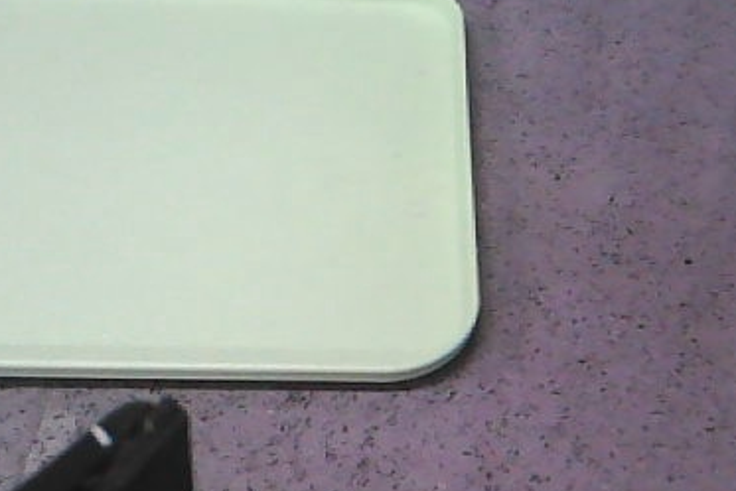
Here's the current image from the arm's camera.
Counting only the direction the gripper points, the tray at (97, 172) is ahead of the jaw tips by 11.4 inches.
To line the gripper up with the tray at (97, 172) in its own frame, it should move 5.9 inches left and 2.5 inches down.
